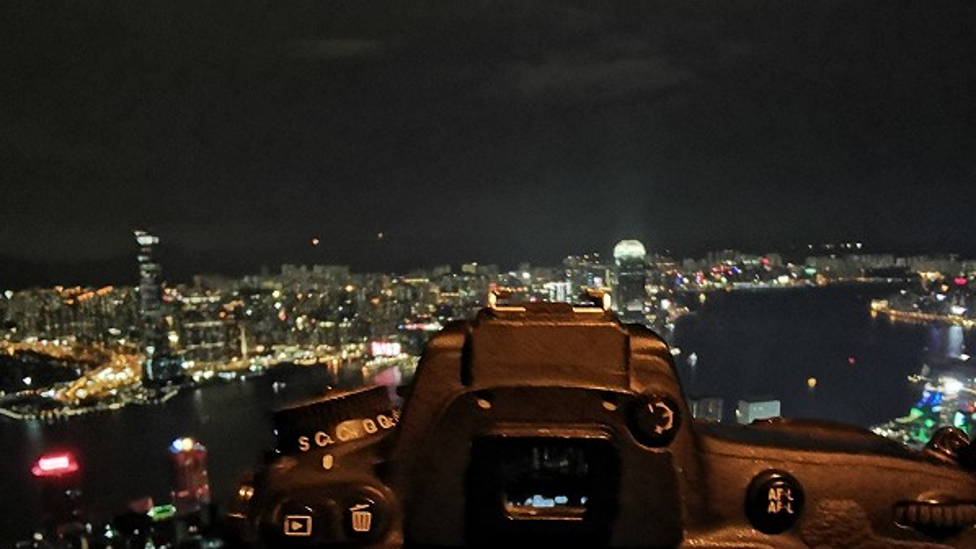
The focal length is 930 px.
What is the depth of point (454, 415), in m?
0.154
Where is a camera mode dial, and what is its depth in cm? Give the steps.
Position in the image: (335, 422)
Opposite edges: (273, 437), (397, 407)
Size in the image = sqrt((397 - 273)^2 + (437 - 407)^2) = 128 px
Real size ≈ 2.3 cm
Depth = focal length * real size / size in the image = 930 * 2.3 / 128 = 16.7 cm
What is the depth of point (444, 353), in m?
0.159
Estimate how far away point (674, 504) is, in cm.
15.7
